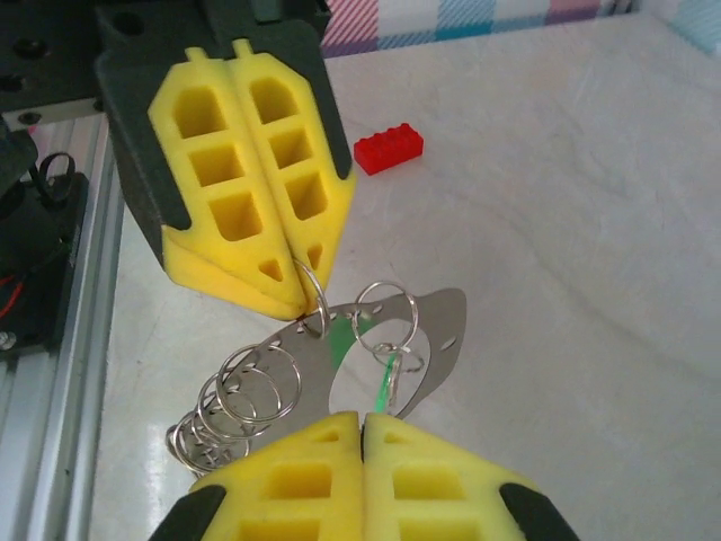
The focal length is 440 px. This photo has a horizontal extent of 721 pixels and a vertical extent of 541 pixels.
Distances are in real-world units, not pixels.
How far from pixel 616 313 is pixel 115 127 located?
1.173ft

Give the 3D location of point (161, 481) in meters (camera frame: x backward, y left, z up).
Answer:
(-0.276, 0.122, -0.132)

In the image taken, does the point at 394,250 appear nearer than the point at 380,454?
No

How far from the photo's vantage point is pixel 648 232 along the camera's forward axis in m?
0.385

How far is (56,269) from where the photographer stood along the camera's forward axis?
0.364 m

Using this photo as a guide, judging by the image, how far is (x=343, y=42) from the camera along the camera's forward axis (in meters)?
0.617

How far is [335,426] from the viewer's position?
8.3 centimetres

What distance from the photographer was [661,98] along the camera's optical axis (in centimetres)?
50.0

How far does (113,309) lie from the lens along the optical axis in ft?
1.160

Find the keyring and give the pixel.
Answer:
(300,388)

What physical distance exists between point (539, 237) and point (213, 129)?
0.341 meters

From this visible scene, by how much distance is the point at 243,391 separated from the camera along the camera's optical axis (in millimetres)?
128

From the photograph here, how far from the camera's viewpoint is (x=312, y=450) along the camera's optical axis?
0.074 meters

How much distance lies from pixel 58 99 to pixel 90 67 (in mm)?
14

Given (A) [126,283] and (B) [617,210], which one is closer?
(A) [126,283]

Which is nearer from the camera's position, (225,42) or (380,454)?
(380,454)

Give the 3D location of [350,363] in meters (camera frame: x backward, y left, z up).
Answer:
(-0.320, 0.003, -0.066)
